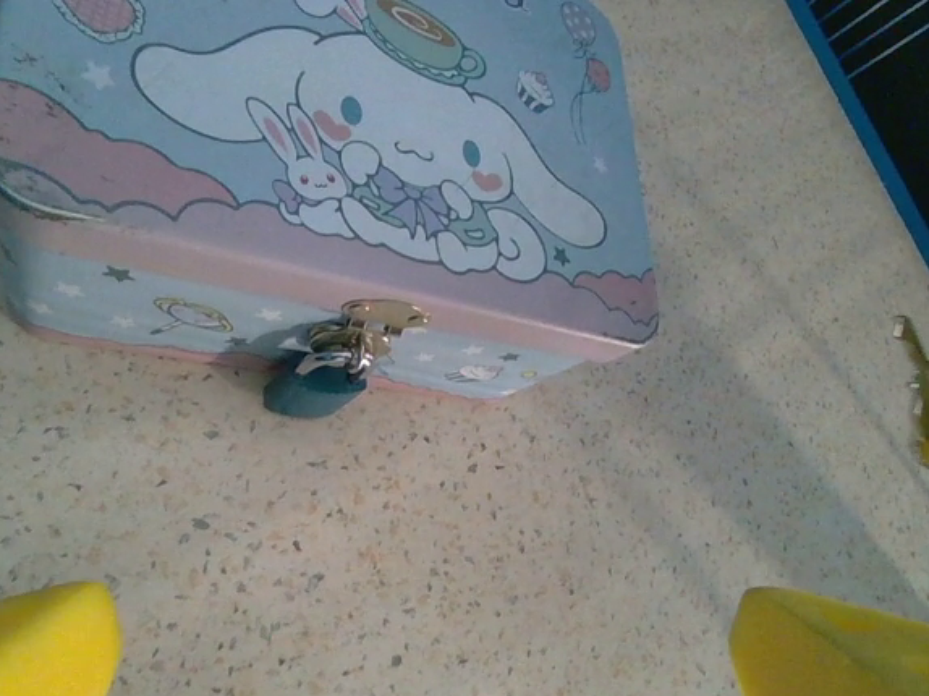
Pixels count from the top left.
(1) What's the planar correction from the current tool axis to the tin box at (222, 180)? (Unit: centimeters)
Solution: Left by 4 centimeters, up by 5 centimeters.
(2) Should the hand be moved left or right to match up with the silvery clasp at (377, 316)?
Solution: Left.
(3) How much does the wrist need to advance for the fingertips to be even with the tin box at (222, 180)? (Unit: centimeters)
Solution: 7 centimeters.
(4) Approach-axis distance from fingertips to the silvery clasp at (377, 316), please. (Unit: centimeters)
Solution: 8 centimeters.
